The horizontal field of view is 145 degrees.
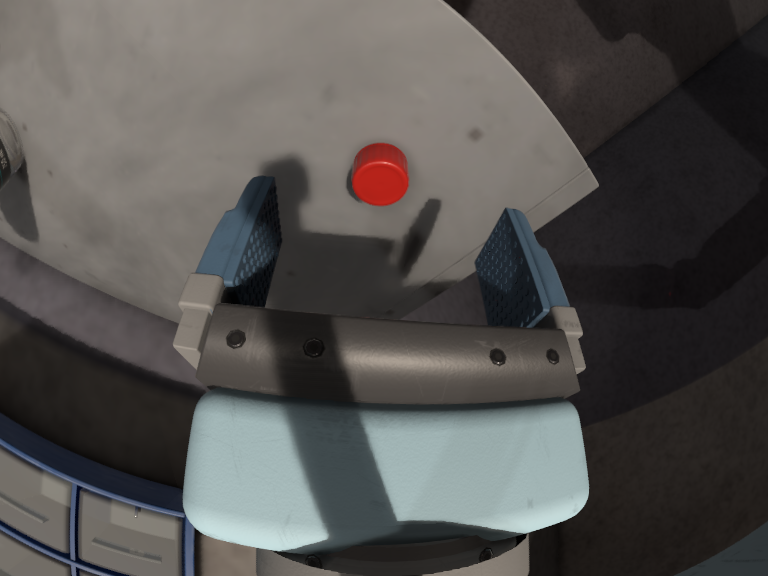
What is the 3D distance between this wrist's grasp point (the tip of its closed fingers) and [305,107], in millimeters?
89

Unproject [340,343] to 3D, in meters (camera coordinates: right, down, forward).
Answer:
(-0.009, 0.012, 0.065)

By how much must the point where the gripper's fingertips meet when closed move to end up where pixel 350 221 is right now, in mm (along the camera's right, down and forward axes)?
(-27, -21, 92)

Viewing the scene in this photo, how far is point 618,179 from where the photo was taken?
0.882m

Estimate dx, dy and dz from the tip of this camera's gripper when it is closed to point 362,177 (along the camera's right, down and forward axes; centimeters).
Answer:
(-1.4, -3.4, 3.6)

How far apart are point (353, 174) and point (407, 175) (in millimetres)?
31

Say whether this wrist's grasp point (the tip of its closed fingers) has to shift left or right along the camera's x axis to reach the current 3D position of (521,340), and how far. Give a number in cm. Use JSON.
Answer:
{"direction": "right", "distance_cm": 3.4}

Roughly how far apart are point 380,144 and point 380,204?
37 millimetres

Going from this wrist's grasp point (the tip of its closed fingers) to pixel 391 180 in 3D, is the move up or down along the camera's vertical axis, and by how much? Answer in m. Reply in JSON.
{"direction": "up", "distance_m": 0.033}

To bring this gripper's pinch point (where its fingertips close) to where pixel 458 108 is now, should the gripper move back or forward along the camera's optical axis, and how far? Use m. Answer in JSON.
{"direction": "forward", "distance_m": 0.019}

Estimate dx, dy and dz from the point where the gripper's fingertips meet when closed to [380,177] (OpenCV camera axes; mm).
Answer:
(-4, -34, 36)

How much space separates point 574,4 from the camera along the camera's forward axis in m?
0.534

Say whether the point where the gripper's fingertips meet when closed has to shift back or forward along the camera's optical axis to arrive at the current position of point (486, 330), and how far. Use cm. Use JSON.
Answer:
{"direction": "back", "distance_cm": 5.6}

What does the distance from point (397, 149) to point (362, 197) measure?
3.7 centimetres

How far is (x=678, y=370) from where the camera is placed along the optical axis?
547 mm

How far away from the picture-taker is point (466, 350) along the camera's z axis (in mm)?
68

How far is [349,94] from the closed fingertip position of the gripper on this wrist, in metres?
0.081

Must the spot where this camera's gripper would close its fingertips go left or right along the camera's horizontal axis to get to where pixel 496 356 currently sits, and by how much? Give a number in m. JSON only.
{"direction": "right", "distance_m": 0.025}

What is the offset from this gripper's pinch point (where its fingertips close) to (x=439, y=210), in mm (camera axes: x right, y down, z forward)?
(38, -28, 84)

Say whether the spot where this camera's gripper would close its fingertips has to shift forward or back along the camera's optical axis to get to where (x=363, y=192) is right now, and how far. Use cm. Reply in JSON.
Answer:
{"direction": "forward", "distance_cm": 4.5}
